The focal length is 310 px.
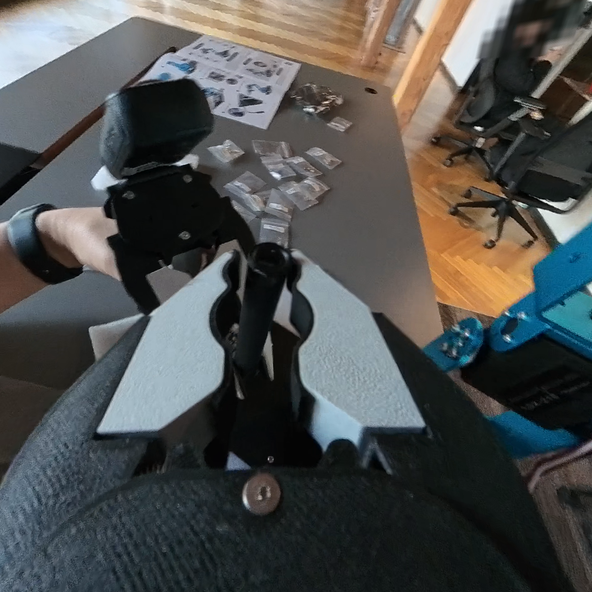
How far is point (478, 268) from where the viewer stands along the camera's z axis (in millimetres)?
2265

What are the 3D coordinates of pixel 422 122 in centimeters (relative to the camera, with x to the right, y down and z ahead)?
(141.0, -199.7, 357.1)

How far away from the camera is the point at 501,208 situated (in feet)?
8.082

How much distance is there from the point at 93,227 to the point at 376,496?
25.2cm

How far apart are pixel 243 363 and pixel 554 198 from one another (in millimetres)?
2782

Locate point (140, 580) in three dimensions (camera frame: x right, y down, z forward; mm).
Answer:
(-21, 38, 42)

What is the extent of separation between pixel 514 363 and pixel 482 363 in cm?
1.1

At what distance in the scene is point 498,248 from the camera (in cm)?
246.8

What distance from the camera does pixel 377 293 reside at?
431 mm

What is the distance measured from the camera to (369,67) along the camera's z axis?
417.7cm

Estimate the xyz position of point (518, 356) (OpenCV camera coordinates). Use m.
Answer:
(0.081, 0.022, 0.125)

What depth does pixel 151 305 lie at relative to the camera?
18.5 centimetres

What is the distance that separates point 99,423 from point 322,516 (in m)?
0.047

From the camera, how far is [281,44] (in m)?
3.846

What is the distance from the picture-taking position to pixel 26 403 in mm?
248

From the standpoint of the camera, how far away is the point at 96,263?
22.3 centimetres

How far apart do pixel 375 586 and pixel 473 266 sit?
99.41 inches

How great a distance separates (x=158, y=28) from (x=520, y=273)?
258.3 centimetres
